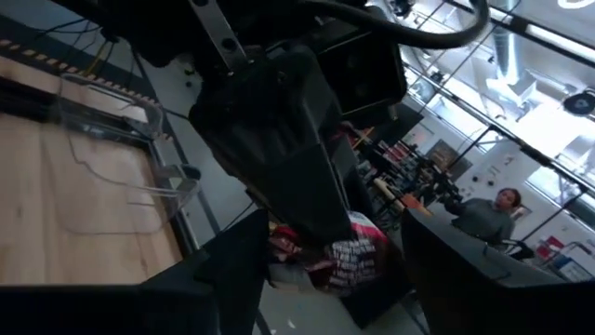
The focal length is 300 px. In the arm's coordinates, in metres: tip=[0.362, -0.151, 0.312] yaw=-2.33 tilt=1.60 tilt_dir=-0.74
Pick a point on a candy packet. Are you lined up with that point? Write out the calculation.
Candy packet: at (349, 256)
Where the gripper would land, going straight down: (329, 221)
Error right in the image ≈ 0.010 m
Error up in the image ≈ -0.012 m
Image right, in the arm's axes = (cos(yaw), sin(yaw)) = (cos(-2.33), sin(-2.33)) = (-0.688, -0.725)
Image up, in the arm's axes = (-sin(yaw), cos(yaw)) = (0.725, -0.688)
Move = error right · image right + error up · image up = 0.010 · (-0.688, -0.725) + (-0.012) · (0.725, -0.688) = (-0.016, 0.001) m
New position = tip + move = (0.362, -0.151) + (-0.016, 0.001) = (0.346, -0.150) m
Distance to move = √((-0.016)² + 0.001²) = 0.016 m
Lined up (within 0.02 m)? 0.016 < 0.02, so yes
